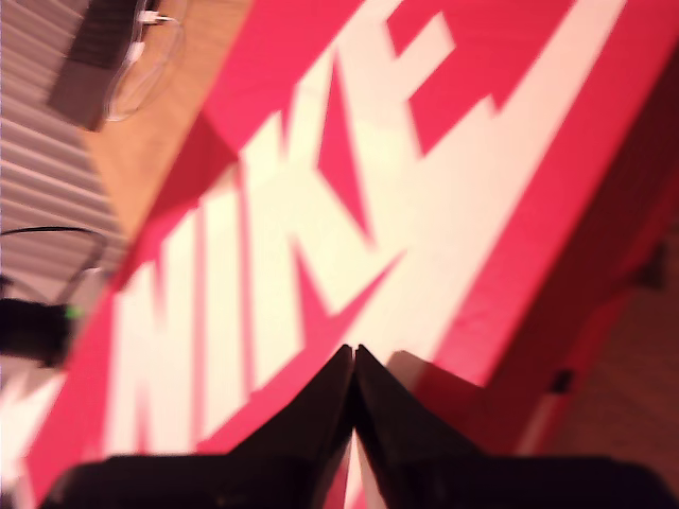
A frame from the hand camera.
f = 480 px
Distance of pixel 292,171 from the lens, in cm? It's about 20.8 centimeters away.
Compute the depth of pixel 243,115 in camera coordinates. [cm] 24.8 centimeters, roughly.
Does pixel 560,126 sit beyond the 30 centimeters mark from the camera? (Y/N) N
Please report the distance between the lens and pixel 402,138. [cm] Maybe 17.0 centimeters.
